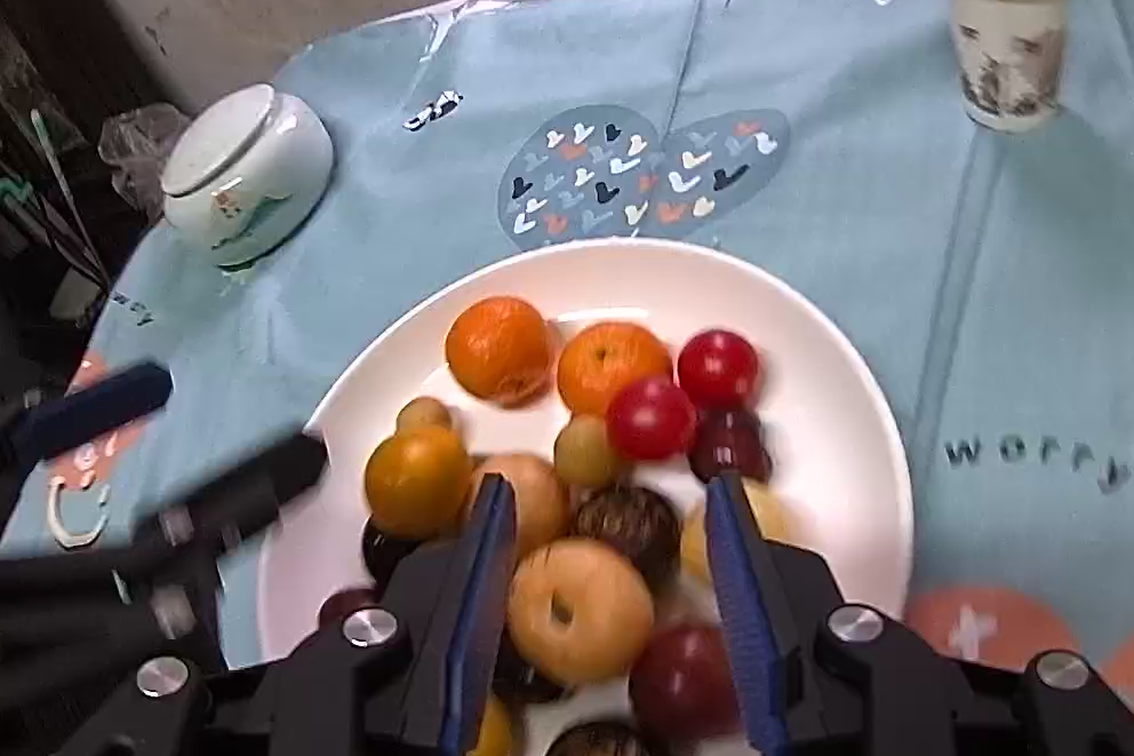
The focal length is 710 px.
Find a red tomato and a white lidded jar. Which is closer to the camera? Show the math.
Red tomato: pixel (648, 416), depth ≈ 23.5 cm
White lidded jar: pixel (248, 176), depth ≈ 41.5 cm
Compare the depths: 23.5 < 41.5
Closer to the camera: red tomato
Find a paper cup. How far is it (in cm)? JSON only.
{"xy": [1008, 36], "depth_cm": 26.8}
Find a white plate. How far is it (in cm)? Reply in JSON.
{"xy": [863, 416], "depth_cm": 22.3}
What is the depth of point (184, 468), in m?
0.356
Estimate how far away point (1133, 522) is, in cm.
18.7
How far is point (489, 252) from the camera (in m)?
0.379
